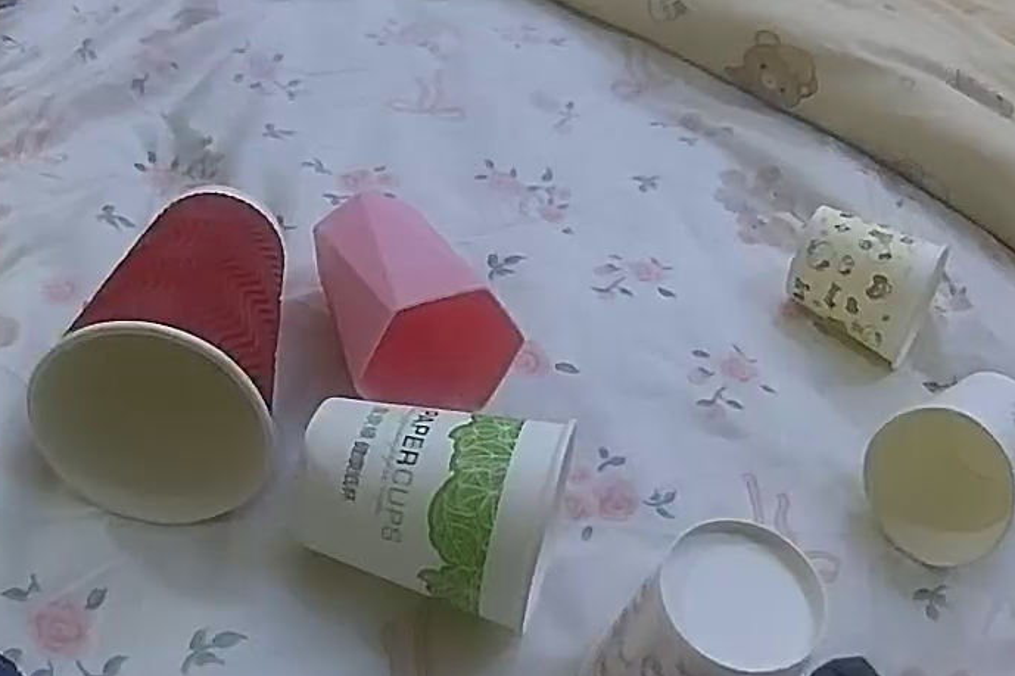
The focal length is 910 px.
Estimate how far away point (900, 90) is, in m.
0.506
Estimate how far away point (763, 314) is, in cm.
43.9
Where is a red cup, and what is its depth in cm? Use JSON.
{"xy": [170, 357], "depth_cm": 27.6}
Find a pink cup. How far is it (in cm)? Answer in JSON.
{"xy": [413, 320], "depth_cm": 32.5}
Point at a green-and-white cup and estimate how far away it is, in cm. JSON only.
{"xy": [442, 511], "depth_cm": 26.9}
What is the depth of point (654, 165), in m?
0.525
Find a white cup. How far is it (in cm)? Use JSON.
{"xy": [950, 467], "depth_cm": 31.8}
